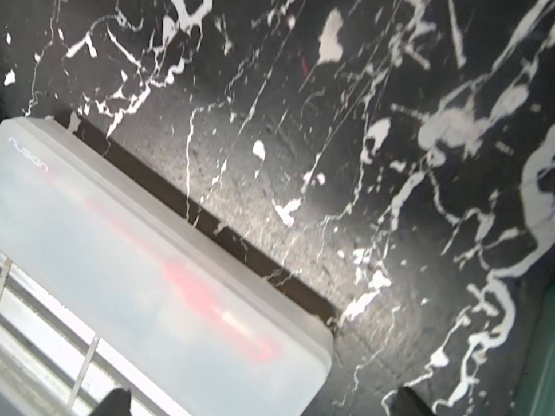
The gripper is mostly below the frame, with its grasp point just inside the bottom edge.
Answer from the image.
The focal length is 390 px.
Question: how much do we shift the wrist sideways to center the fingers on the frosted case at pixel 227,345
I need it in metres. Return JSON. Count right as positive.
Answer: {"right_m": -0.017}

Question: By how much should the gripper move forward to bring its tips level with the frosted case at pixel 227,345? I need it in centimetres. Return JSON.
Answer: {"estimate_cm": 6.3}

